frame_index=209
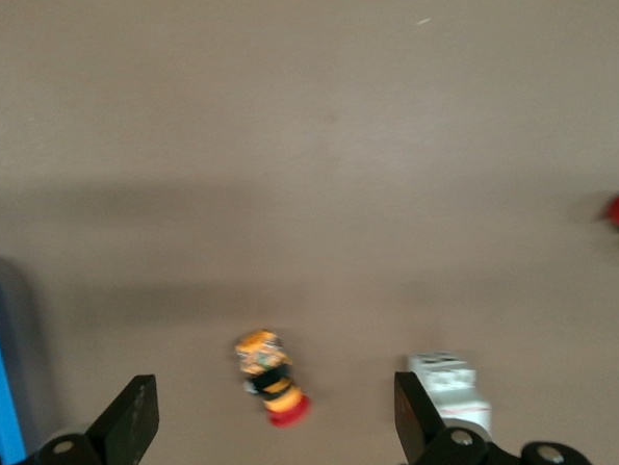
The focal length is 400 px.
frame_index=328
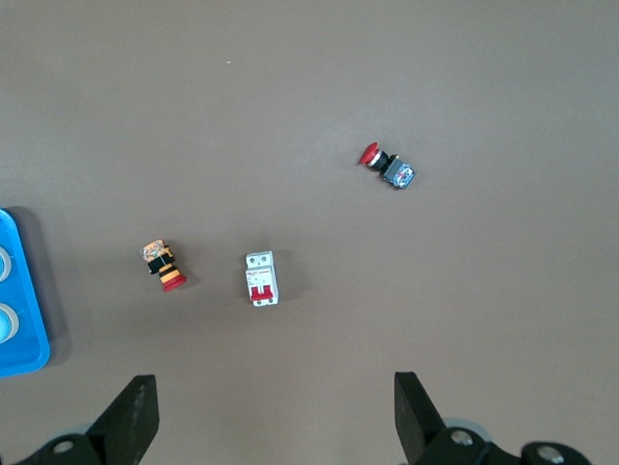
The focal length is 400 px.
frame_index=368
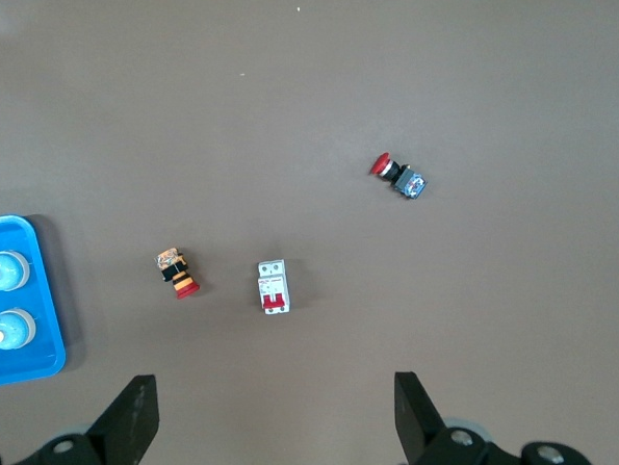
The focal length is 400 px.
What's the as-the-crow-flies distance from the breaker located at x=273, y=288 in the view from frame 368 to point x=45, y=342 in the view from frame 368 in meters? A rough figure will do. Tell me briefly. ~0.40 metres
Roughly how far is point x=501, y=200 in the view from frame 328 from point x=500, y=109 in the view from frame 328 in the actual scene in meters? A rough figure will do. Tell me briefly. Roughly 0.14 metres.
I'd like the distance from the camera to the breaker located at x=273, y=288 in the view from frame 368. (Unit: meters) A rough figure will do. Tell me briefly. 0.58 metres.
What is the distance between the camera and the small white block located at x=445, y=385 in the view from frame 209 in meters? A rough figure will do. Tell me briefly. Roughly 0.34 metres.
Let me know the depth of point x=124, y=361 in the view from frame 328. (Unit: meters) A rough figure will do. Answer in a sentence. Point x=124, y=361 in the view from frame 328 sits about 0.65 metres away.
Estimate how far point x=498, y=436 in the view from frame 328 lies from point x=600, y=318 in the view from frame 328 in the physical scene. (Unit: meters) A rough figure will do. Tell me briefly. roughly 0.26 metres
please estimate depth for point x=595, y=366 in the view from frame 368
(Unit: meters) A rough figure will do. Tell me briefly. 0.65 metres.
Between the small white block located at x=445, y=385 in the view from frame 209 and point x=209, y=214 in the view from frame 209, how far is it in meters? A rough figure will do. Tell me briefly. Straight line: 0.24 metres.
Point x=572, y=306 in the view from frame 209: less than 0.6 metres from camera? Yes.
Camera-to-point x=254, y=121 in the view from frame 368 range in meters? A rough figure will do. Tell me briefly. Close to 0.62 metres.
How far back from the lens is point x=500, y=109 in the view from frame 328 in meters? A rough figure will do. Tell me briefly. Close to 0.61 metres.
